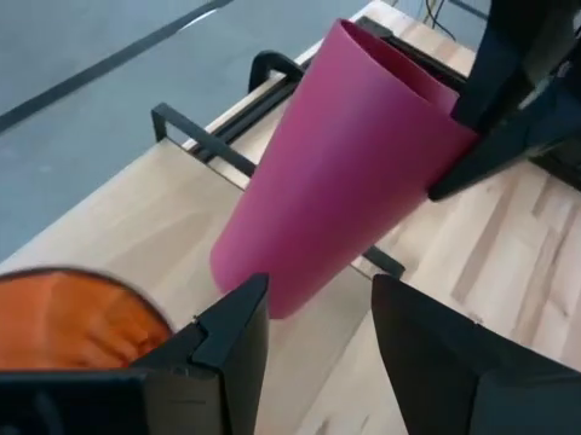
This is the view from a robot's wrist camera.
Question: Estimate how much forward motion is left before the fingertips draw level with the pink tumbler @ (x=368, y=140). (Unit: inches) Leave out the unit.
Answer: 1.6

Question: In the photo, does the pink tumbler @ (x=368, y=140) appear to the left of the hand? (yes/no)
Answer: no

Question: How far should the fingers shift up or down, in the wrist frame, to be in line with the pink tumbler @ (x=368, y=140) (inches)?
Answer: up by 1.4

